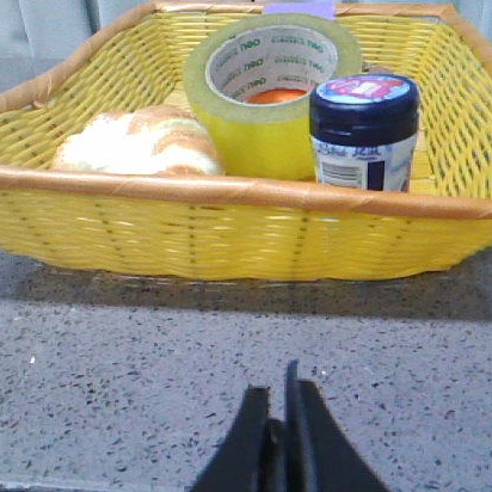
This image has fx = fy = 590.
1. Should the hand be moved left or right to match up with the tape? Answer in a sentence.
For the tape, it's left.
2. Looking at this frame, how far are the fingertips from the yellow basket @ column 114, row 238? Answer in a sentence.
The yellow basket @ column 114, row 238 is 16.0 centimetres away.
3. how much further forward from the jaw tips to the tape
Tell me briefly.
Still 32.6 centimetres.
